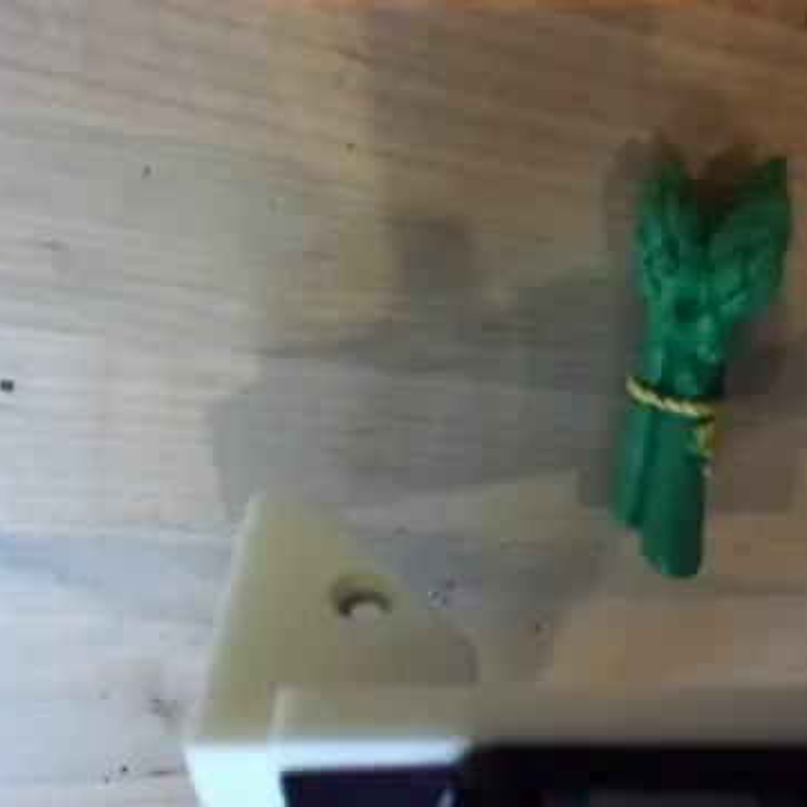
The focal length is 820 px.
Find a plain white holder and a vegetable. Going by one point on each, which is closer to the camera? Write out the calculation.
Plain white holder: at (326, 651), depth ≈ 10.6 cm
Vegetable: at (682, 357), depth ≈ 18.3 cm
Comparison: 10.6 < 18.3
Closer to the camera: plain white holder
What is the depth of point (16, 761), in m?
0.206
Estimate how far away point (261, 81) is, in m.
0.155
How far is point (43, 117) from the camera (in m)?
0.149
